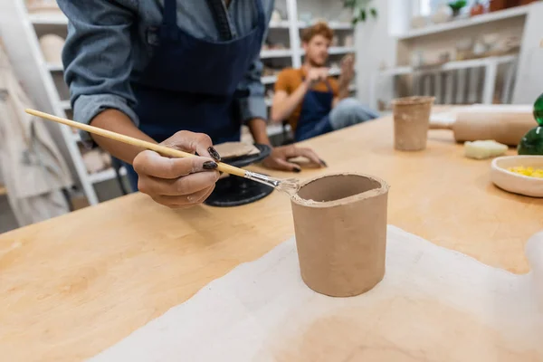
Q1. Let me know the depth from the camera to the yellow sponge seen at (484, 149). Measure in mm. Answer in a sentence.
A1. The estimated depth of the yellow sponge seen at (484, 149) from the camera is 576 millimetres.

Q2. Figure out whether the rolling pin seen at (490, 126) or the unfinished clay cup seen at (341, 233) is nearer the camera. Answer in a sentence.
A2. For the unfinished clay cup seen at (341, 233) versus the rolling pin seen at (490, 126), closer to the camera is the unfinished clay cup.

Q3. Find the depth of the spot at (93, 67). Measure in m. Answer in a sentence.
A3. Seen from the camera, the spot at (93, 67) lies at a depth of 0.481 metres.

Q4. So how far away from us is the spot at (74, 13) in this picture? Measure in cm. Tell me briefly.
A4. The spot at (74, 13) sits 47.0 centimetres from the camera.

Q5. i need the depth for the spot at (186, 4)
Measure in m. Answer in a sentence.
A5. The spot at (186, 4) has a depth from the camera of 0.552 metres.

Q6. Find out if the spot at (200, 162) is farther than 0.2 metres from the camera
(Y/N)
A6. Y

